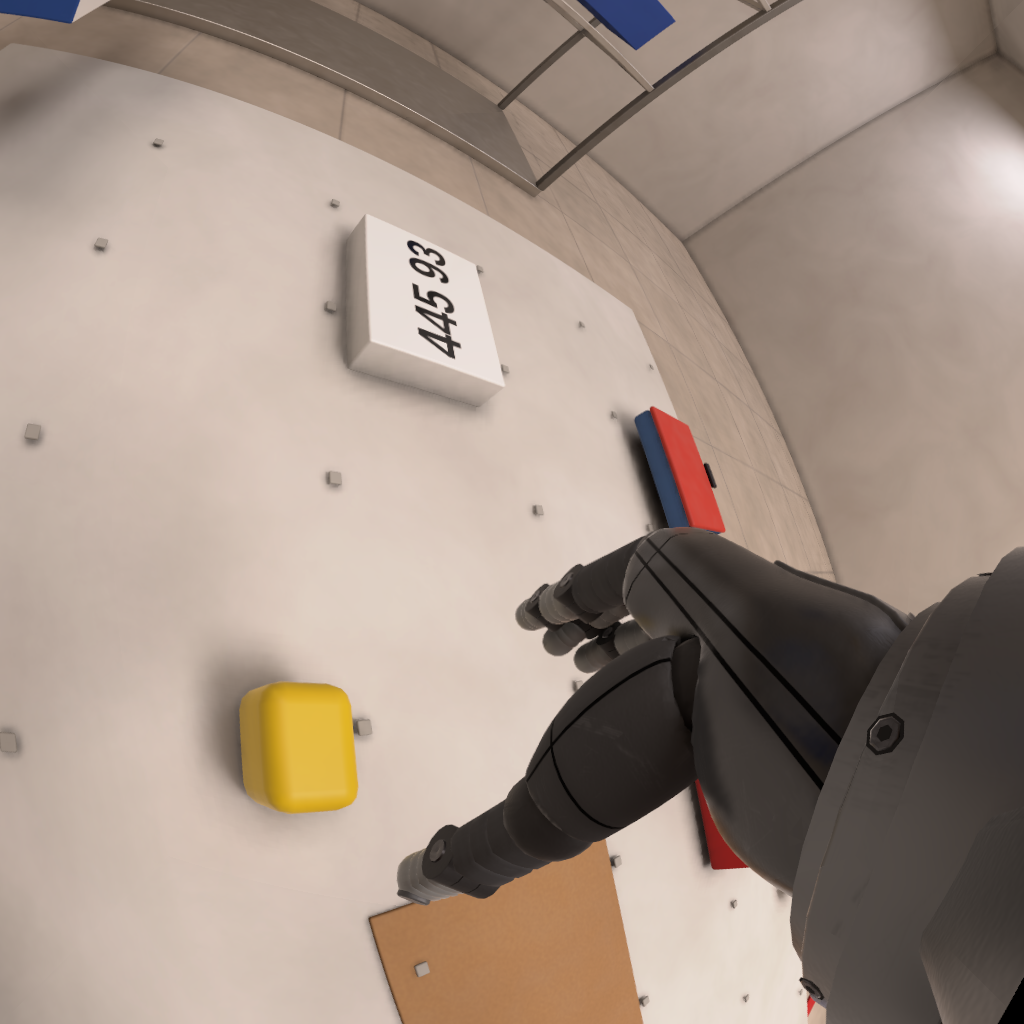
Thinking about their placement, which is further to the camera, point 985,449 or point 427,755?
point 985,449

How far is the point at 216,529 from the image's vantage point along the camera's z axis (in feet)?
1.101

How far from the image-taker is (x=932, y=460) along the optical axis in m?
1.674

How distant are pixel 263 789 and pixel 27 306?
416mm

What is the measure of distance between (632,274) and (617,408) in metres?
0.834

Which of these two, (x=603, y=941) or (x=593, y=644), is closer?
(x=593, y=644)

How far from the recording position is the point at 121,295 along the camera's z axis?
327mm

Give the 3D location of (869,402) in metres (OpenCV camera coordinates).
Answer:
(1.645, -0.504, 1.904)

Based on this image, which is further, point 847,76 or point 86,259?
point 847,76

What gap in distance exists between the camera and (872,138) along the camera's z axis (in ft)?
5.814

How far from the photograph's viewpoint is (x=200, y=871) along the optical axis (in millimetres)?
226

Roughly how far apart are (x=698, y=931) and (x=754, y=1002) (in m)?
0.310

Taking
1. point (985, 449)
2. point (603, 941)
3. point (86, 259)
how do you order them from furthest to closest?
point (985, 449) → point (603, 941) → point (86, 259)

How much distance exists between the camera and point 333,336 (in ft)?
1.605

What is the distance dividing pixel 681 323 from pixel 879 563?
136.6cm

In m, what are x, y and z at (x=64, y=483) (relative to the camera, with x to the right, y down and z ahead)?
(-0.312, -0.020, 0.258)

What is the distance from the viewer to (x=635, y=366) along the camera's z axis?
1.047m

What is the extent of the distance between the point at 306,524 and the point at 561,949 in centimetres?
46.8

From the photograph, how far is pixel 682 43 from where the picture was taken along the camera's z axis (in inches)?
57.79

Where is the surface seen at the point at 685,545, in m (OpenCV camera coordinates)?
(0.035, 0.007, 0.098)

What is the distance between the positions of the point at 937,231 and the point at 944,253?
0.134 meters

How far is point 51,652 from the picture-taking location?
8.57 inches

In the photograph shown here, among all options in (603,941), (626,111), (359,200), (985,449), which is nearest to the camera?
(603,941)
